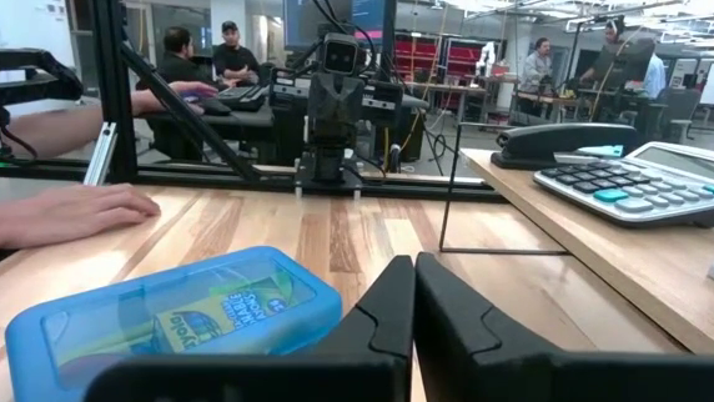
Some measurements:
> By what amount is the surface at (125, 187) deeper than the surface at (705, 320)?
397 mm
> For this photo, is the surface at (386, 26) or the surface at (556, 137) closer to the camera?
The surface at (556, 137)
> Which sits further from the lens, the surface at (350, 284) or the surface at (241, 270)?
The surface at (350, 284)
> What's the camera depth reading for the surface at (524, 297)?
467 mm
